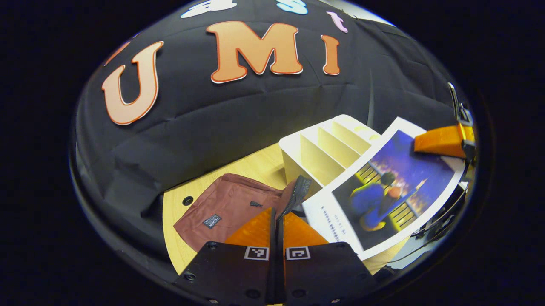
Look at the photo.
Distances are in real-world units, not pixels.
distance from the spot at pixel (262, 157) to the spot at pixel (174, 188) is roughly 49.1 cm
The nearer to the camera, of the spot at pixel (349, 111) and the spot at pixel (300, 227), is the spot at pixel (300, 227).
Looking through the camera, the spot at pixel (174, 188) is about 53.2 cm away.
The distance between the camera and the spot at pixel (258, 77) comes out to 43.4 cm.
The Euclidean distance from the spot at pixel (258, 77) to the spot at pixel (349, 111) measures 69.9 cm.
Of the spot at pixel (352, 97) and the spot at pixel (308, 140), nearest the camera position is the spot at pixel (308, 140).
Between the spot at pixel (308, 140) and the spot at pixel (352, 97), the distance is 65.5 cm.
